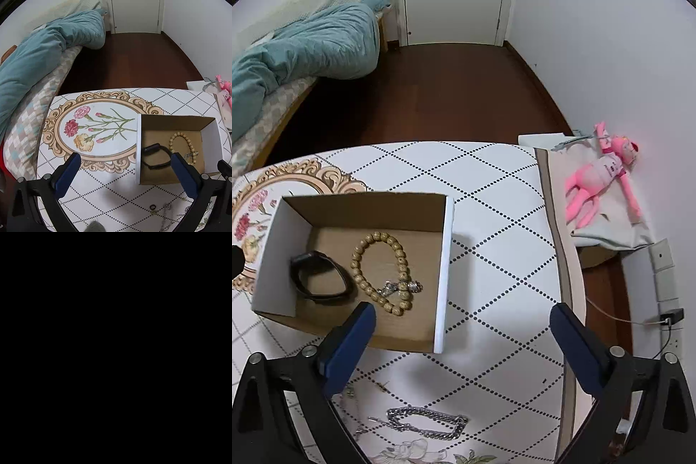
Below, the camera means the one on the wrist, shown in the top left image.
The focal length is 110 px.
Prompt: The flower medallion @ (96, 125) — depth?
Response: 26.5 centimeters

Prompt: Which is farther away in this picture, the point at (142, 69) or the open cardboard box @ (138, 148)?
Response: the point at (142, 69)

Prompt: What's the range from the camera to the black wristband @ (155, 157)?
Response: 20.9 centimeters

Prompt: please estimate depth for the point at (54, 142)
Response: 25.4 centimeters

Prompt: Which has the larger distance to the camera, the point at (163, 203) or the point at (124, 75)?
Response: the point at (124, 75)

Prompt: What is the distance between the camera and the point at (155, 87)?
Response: 86.2 centimeters

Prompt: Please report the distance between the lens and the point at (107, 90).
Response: 31.2 centimeters

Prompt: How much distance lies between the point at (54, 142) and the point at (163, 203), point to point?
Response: 30.0 centimeters

